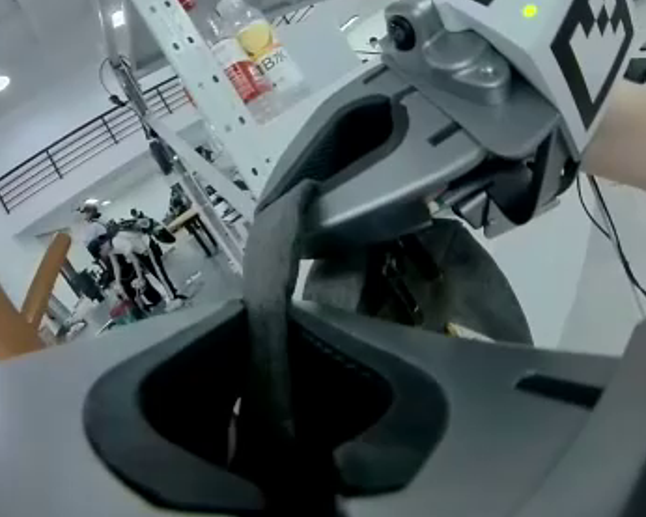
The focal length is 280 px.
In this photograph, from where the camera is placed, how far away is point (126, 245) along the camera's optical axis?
2.76 m

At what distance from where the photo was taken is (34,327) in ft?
0.44

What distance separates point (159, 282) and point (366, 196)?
142.91 inches

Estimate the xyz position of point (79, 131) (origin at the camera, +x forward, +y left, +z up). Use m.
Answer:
(3.736, 4.658, 2.194)

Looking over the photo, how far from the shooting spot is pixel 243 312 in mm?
103

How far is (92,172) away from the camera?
406.7cm

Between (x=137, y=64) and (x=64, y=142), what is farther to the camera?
(x=64, y=142)

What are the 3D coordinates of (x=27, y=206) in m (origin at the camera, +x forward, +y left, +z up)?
(3.526, 5.540, 0.575)

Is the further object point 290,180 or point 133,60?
point 133,60

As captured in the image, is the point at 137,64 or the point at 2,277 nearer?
the point at 137,64

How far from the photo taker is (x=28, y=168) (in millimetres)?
3385

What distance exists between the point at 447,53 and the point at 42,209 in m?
6.46

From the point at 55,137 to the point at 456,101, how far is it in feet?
21.22

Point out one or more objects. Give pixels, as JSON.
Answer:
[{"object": "dark strap", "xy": [273, 258]}]

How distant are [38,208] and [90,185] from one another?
119.0cm

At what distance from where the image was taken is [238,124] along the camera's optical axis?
11.59 inches

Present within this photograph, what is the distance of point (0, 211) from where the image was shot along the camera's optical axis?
3.15 m

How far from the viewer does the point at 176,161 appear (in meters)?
0.72
